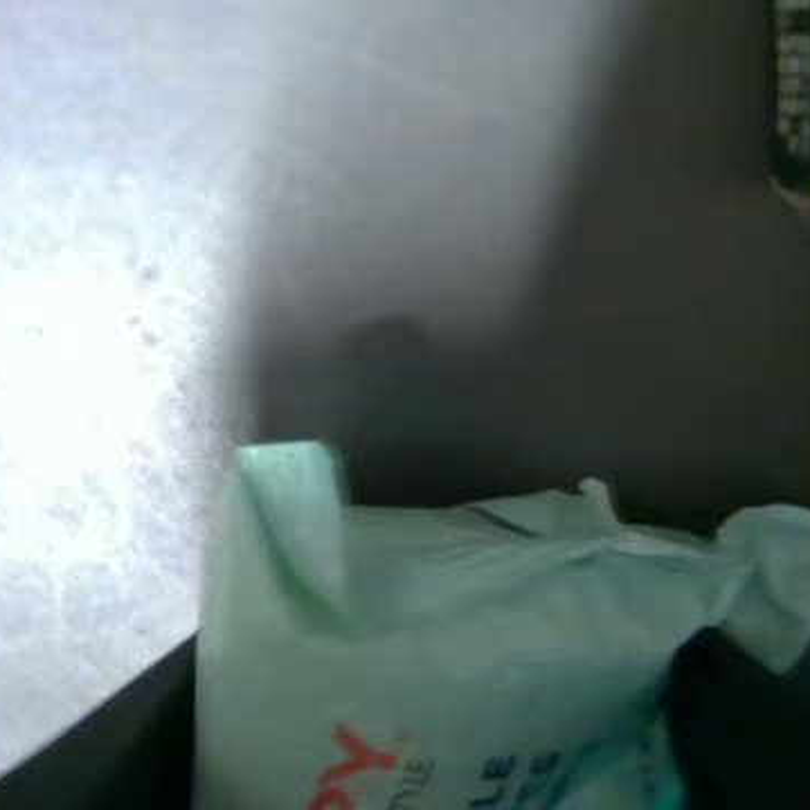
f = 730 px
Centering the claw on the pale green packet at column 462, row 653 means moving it 3 mm right and 17 mm up.
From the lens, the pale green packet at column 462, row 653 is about 74 mm away.
